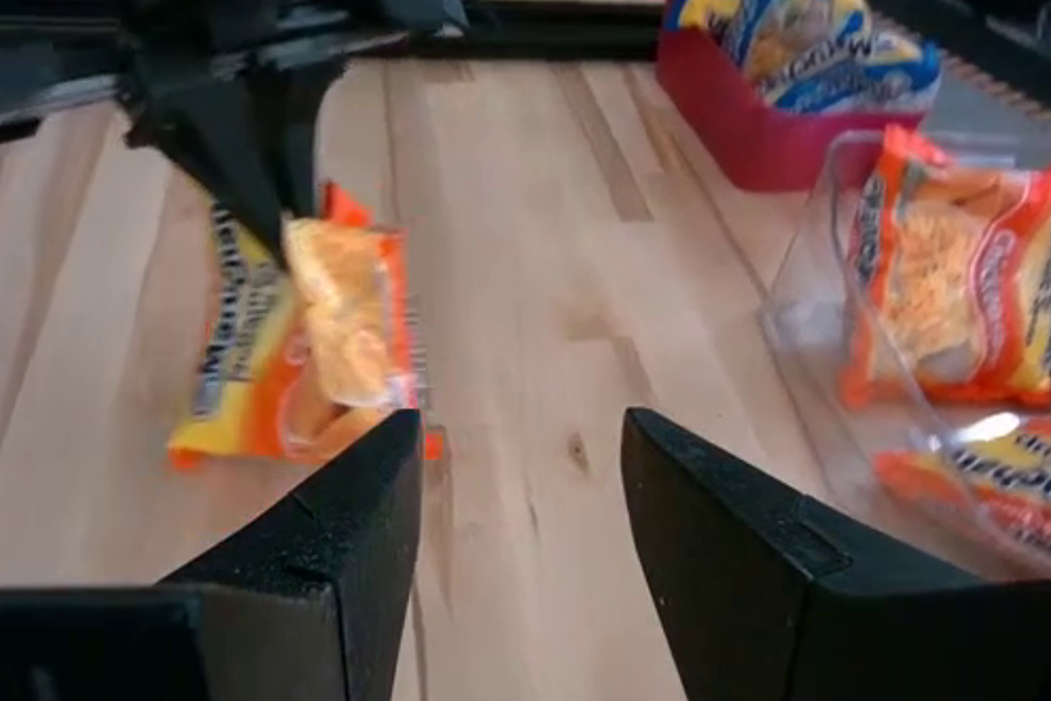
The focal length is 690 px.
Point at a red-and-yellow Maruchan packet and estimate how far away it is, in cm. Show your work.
Location: (958, 267)
Opposite edges: (945, 399), (965, 167)
Size in the image = sqrt((965 - 945)**2 + (399 - 167)**2) = 233 px
Real size ~ 11.8 cm
Distance = focal length * real size / size in the image = 690 * 11.8 / 233 = 34.9 cm
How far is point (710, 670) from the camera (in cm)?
7.8
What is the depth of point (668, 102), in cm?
54.4
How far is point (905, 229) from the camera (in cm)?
34.5
